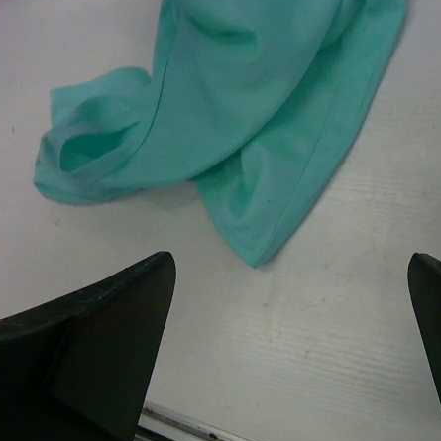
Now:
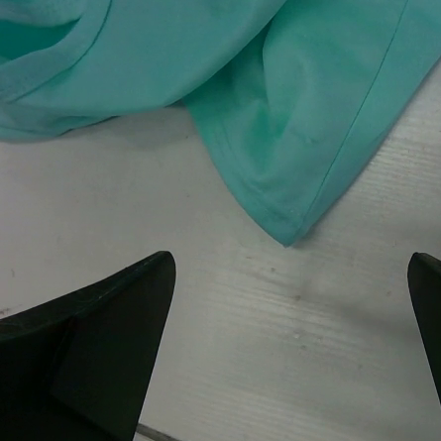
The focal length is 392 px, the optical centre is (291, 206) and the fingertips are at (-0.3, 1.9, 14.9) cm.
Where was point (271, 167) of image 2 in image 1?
[244, 217]
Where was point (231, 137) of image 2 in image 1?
[221, 199]
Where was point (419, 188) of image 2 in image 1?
[341, 229]
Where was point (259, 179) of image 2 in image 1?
[236, 225]
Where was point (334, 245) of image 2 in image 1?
[287, 267]
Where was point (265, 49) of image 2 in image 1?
[243, 148]
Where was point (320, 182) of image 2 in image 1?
[274, 226]
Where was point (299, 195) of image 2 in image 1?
[261, 234]
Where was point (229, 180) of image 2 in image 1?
[218, 226]
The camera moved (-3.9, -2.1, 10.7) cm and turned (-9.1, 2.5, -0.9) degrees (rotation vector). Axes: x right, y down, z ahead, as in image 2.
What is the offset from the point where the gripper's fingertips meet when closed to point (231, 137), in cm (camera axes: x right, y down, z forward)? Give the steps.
Match in image 1: (221, 199)
Lens distortion: small
With the camera's turn undone = (221, 199) rotated by (9.1, -2.5, 0.9) degrees = (203, 134)
Shift in x = 203 - 231 = -28 px
Pixels from centre = 203 - 291 = -88 px
Depth = (focal length * move right - pixels from centre * move ahead) / shift = (392 * (-3.9) - (-88) * 10.7) / (-28) = (-1528.8 - (-941.6)) / (-28) = -587.2 / (-28) = 21.0 cm
Right of the camera = (x - centre x) * depth / focal length = (231 - 291) * 21.0 / 392 = -3.2 cm
Down from the camera = (y - centre y) * depth / focal length = (137 - 206) * 21.0 / 392 = -3.7 cm
From the fingertips = (right, down, depth) - fingertips = (-3.2, -3.7, 21.0) - (-0.3, 1.9, 14.9) = (-2.9, -5.6, 6.1) cm
Between the fingers? no
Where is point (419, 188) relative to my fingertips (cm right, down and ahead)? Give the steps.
Match in image 1: (341, 229)
Lens distortion: small
With the camera's turn undone = (341, 229) rotated by (9.1, -2.5, 0.9) degrees = (324, 167)
Shift in x = 324 - 419 = -95 px
Pixels from centre = 324 - 291 = 33 px
Depth = (focal length * move right - pixels from centre * move ahead) / shift = (392 * (-3.9) - 33 * 10.7) / (-95) = (-1528.8 - 353.1) / (-95) = -1881.9 / (-95) = 19.8 cm
Right of the camera = (x - centre x) * depth / focal length = (419 - 291) * 19.8 / 392 = 6.5 cm
Down from the camera = (y - centre y) * depth / focal length = (188 - 206) * 19.8 / 392 = -0.9 cm
From the fingertips = (right, down, depth) - fingertips = (6.5, -0.9, 19.8) - (-0.3, 1.9, 14.9) = (6.8, -2.8, 4.9) cm
Between the fingers? no
